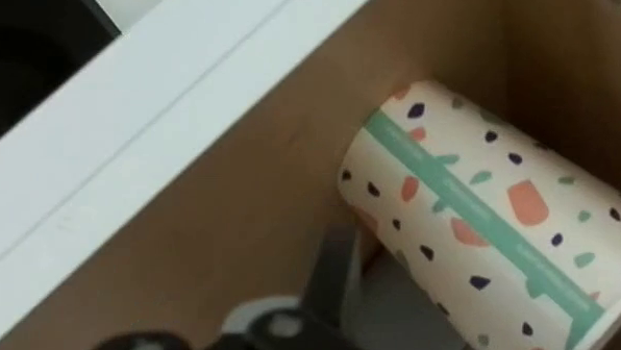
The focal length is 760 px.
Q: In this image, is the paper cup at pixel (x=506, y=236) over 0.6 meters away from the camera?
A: No
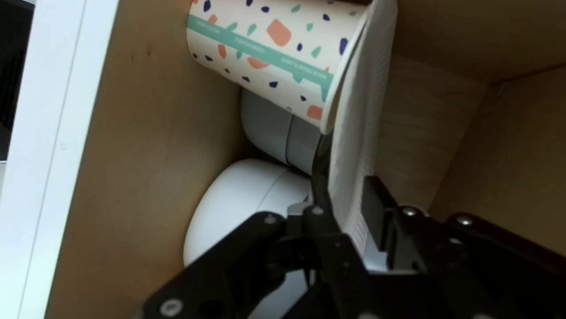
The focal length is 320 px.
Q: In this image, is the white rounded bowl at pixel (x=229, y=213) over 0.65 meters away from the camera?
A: No
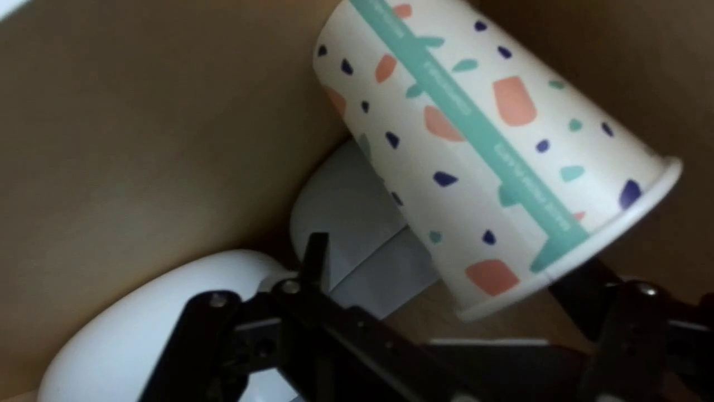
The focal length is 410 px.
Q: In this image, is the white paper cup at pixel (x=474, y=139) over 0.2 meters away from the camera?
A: No
